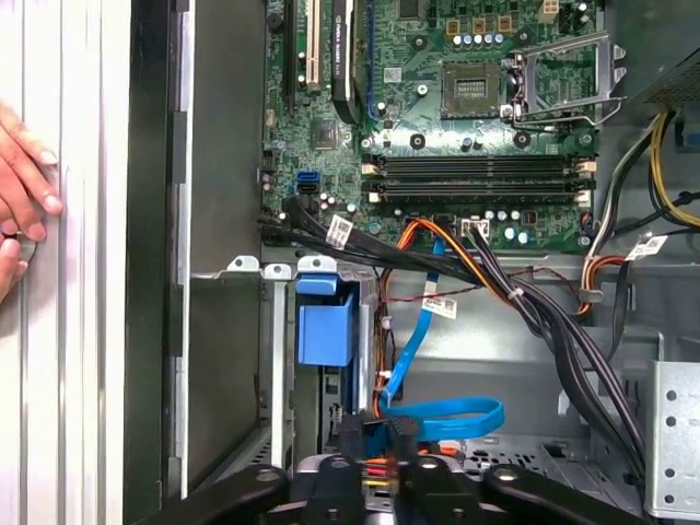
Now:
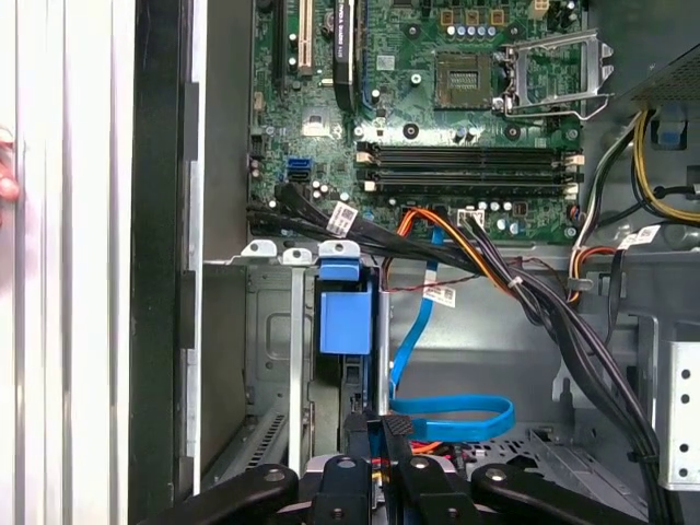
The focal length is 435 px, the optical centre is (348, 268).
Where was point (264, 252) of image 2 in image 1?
[247, 267]
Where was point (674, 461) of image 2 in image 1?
[659, 486]
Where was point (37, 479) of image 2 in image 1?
[76, 469]
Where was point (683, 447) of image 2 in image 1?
[668, 472]
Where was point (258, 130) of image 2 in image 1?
[270, 145]
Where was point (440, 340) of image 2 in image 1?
[449, 350]
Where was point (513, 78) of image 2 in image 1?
[521, 84]
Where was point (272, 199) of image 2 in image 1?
[282, 211]
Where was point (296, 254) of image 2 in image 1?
[277, 269]
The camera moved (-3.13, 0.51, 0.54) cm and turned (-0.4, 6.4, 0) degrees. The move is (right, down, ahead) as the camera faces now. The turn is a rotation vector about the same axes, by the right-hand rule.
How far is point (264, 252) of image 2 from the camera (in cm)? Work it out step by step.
In image 1: (247, 267)
Lens distortion: small
Corrected for the turn = (247, 267) rotated by (0.4, -6.4, 0) degrees = (194, 264)
Parallax in x = 194 − 264 = -70 px
Pixels from centre = 194 − 348 = -154 px
Depth = (focal length × move right − pixels from centre × move ahead) ÷ parallax = (435 × (-3.13) − (-154) × 0.54) ÷ (-70) = (-1361.55 − (-83.16)) ÷ (-70) = -1278.39 ÷ (-70) = 18.3 cm
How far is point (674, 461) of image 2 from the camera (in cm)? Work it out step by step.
In image 1: (659, 486)
Lens distortion: small
Corrected for the turn = (659, 486) rotated by (0.4, -6.4, 0) degrees = (590, 467)
Parallax in x = 590 − 674 = -84 px
Pixels from centre = 590 − 348 = 242 px
Depth = (focal length × move right − pixels from centre × move ahead) ÷ parallax = (435 × (-3.13) − 242 × 0.54) ÷ (-84) = (-1361.55 − 130.68) ÷ (-84) = -1492.23 ÷ (-84) = 17.8 cm
